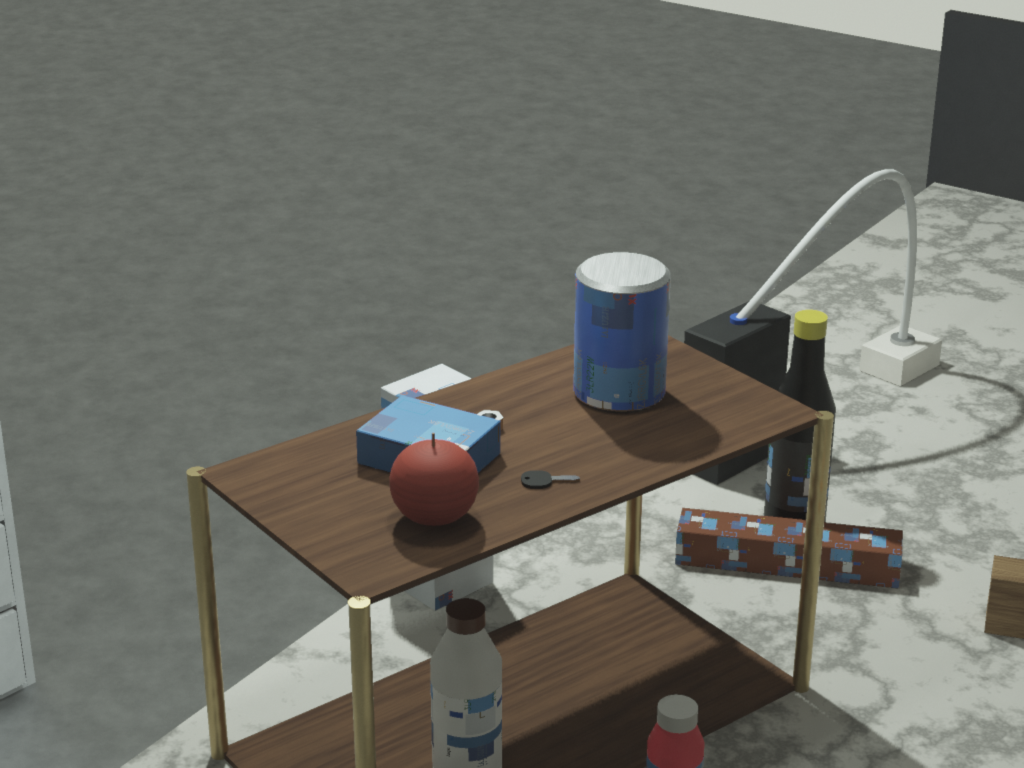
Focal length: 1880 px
Q1. The can at (x=621, y=332) — depth, in centimeters?
A1. Approximately 145 centimeters

Q2. Find the distance between the bottle at (x=676, y=735) and the camera. (Unit: centimeters)
A2. Approximately 139 centimeters

Q3. Could you estimate how far the point at (x=318, y=330) is from the camera, in centimeters?
A3. Approximately 410 centimeters

